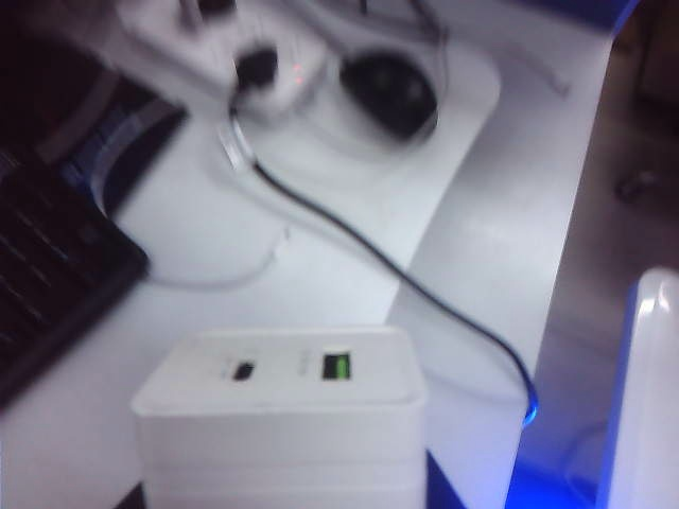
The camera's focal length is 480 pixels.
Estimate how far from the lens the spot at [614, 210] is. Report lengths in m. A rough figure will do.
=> 1.56 m
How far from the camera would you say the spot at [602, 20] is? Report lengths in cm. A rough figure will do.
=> 60 cm
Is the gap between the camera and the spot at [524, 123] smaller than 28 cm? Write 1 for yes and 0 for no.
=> 0
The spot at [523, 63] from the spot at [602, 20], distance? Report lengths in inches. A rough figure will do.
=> 5 in
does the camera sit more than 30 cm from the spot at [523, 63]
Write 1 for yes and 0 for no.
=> 1
